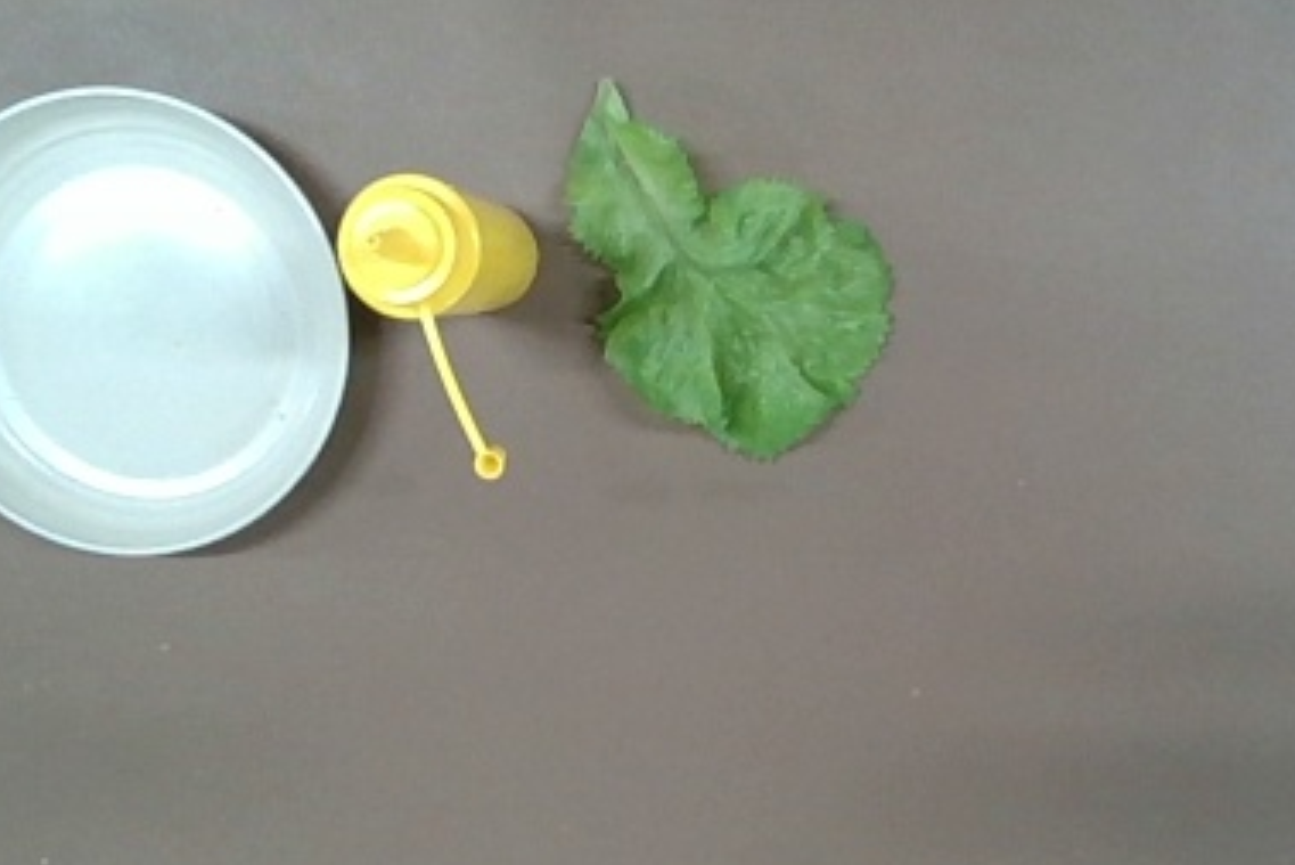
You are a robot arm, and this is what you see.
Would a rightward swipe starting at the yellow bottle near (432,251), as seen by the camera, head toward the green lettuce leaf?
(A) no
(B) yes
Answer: B
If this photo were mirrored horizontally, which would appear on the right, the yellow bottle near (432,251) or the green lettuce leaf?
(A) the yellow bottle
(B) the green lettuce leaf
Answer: A
